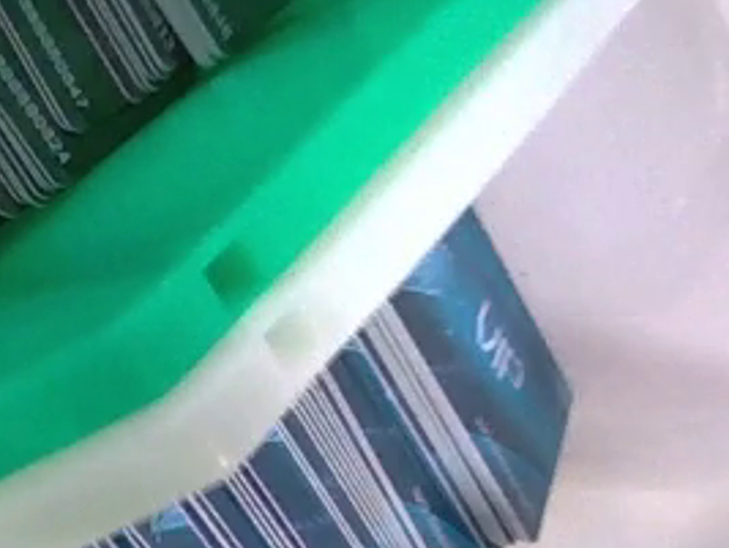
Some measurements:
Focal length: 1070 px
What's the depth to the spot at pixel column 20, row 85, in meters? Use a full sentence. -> Measured from the camera, the spot at pixel column 20, row 85 is 0.169m away.
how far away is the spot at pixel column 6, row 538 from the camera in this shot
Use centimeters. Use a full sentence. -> Along the camera's viewing axis, the spot at pixel column 6, row 538 is 11.5cm out.
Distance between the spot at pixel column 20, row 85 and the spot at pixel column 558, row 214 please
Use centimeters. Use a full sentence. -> The distance of the spot at pixel column 20, row 85 from the spot at pixel column 558, row 214 is about 12.1cm.
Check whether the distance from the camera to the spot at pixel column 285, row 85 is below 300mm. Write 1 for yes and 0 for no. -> 1
